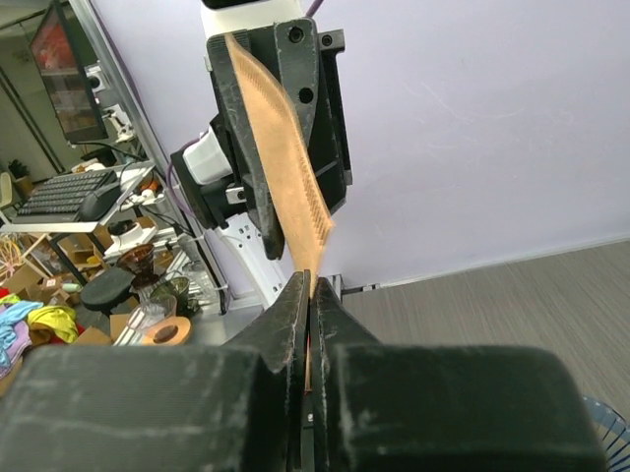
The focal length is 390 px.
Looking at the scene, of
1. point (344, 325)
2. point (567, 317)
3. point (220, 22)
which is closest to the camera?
point (344, 325)

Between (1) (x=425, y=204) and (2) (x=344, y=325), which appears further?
(1) (x=425, y=204)

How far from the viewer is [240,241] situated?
58.6 cm

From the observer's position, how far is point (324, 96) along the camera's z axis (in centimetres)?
20.8

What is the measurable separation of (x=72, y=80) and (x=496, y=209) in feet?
2.913

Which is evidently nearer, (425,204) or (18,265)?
(425,204)

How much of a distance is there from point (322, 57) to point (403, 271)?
775 millimetres

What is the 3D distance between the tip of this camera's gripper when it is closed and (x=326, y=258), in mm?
795

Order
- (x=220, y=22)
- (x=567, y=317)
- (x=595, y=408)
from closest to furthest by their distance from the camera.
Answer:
(x=220, y=22)
(x=595, y=408)
(x=567, y=317)

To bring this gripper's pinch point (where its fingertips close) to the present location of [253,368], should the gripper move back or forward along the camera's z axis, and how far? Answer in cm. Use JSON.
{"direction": "back", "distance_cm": 11.1}

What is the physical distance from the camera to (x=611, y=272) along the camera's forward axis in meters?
0.723

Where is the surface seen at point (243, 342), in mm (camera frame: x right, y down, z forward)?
(-15, 22, 79)

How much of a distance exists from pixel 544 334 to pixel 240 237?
0.532m

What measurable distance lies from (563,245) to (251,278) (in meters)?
0.701

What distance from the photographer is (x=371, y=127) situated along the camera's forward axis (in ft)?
2.532

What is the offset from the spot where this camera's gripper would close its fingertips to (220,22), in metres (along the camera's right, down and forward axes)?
(-0.057, -0.153, 0.092)

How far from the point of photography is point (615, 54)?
2.212 ft

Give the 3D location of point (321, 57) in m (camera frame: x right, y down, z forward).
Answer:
(0.003, -0.104, 0.223)

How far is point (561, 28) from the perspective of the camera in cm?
66.0

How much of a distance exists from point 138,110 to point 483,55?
65.5 centimetres

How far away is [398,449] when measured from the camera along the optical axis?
29 millimetres

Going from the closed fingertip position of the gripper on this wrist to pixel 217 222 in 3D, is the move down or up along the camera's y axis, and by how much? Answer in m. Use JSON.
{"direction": "up", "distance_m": 0.037}

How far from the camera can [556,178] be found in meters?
0.797

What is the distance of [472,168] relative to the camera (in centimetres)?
80.0

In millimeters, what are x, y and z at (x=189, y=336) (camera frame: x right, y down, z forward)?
(-299, 238, 903)

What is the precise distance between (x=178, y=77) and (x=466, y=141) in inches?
22.74

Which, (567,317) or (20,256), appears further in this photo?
(20,256)
